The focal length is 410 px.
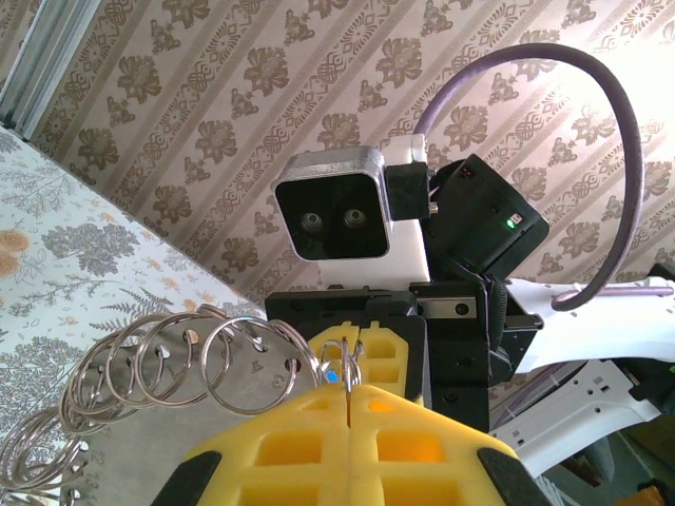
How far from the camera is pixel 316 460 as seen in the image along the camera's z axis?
0.231 feet

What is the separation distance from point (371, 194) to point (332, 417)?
0.318 ft

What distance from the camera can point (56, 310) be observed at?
0.43 m

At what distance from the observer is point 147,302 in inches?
20.55

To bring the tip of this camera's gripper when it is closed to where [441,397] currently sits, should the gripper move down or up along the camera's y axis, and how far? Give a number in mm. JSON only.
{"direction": "down", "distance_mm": 31}

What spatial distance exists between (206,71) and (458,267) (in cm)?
53.0

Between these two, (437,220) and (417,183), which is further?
(437,220)

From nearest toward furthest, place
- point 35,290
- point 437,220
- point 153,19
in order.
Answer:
point 437,220
point 35,290
point 153,19

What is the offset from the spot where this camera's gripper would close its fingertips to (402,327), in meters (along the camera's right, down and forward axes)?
(0.022, -0.006, 0.065)

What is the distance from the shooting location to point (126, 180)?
26.73 inches

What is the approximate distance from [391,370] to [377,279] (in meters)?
0.06

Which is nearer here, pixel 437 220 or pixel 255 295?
pixel 437 220

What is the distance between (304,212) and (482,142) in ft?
1.80

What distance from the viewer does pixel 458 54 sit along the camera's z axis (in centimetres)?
58.6

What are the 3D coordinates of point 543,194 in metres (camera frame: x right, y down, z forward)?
(0.330, -0.097, 0.666)

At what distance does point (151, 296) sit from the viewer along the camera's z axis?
53.4cm

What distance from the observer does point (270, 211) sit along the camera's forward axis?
0.69m

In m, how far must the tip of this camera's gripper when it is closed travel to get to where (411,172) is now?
0.10

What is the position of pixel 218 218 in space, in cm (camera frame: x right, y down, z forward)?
(-20.9, -6.0, 70.1)

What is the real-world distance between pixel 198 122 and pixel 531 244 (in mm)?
547

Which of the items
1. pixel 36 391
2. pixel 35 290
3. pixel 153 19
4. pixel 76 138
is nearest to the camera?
pixel 36 391

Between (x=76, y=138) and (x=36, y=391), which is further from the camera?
(x=76, y=138)

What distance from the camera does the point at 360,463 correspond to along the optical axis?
0.198ft

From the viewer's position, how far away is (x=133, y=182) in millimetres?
680

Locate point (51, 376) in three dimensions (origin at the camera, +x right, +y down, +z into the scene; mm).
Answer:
(-267, 114, 375)

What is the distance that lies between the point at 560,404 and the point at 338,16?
56.7cm

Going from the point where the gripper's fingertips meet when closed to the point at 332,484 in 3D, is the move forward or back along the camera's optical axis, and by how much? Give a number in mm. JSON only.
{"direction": "back", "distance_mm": 38}
